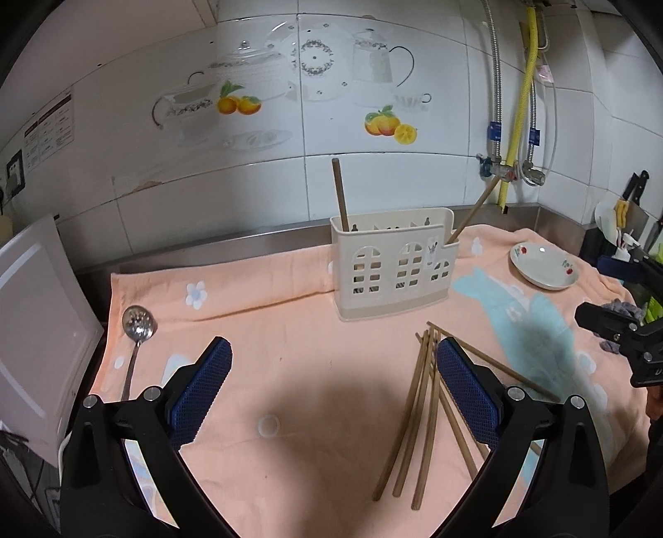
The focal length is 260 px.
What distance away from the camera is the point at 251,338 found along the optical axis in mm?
344

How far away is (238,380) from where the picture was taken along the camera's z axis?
0.916ft

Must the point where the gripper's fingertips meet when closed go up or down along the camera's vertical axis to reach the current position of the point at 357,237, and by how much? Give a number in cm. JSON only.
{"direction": "up", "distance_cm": 7.1}

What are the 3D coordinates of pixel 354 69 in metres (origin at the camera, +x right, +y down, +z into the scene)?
(0.031, -0.308, 0.308)

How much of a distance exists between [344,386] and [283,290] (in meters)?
0.184

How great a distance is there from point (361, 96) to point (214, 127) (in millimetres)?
230

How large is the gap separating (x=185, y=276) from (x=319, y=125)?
31.9 centimetres

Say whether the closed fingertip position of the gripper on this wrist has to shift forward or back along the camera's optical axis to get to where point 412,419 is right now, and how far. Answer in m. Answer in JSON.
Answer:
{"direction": "forward", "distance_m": 0.097}

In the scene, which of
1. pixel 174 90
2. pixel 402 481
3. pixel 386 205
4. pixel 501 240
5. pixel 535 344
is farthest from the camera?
pixel 501 240

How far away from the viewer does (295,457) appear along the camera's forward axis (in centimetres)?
19.7

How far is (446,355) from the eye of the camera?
0.321 ft

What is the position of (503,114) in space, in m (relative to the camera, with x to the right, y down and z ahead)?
(0.374, -0.339, 0.393)

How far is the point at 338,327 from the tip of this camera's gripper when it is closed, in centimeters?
23.7

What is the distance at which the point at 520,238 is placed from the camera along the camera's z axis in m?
0.499

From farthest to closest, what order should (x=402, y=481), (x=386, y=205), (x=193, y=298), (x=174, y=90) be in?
1. (x=386, y=205)
2. (x=193, y=298)
3. (x=174, y=90)
4. (x=402, y=481)

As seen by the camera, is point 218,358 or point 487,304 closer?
point 218,358

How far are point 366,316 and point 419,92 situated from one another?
391mm

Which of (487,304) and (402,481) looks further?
(487,304)

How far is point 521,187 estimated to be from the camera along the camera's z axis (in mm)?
508

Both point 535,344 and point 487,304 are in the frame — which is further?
point 487,304

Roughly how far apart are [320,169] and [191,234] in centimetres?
23.4

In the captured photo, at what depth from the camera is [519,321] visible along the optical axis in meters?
0.334

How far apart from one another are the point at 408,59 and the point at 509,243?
1.490 feet

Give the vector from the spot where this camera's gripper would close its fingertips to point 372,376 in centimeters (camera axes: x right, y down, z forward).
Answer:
(4.7, 9.6, 15.5)

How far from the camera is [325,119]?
343 millimetres

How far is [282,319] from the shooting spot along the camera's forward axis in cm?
38.0

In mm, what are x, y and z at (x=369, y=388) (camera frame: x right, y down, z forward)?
(41, 140, 269)
